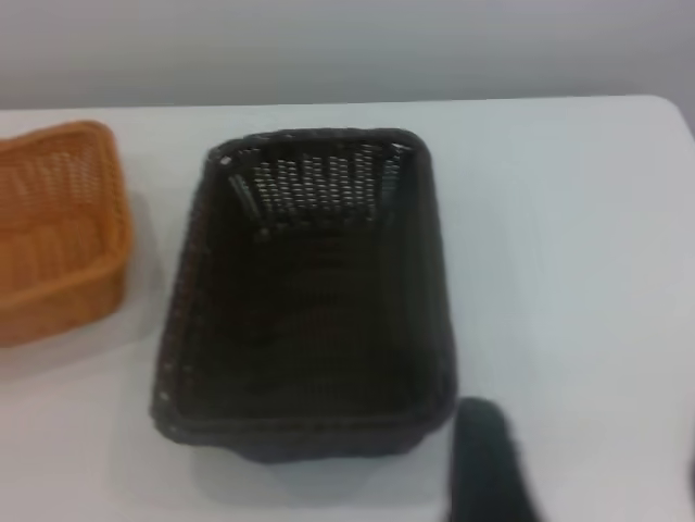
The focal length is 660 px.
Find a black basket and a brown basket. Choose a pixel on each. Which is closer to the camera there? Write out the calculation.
Black basket: at (307, 343), depth ≈ 52.5 cm
Brown basket: at (66, 234), depth ≈ 60.4 cm
Depths: 52.5 < 60.4
Answer: black basket
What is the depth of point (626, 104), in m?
0.704
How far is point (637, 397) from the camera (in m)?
0.496
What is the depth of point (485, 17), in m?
0.705
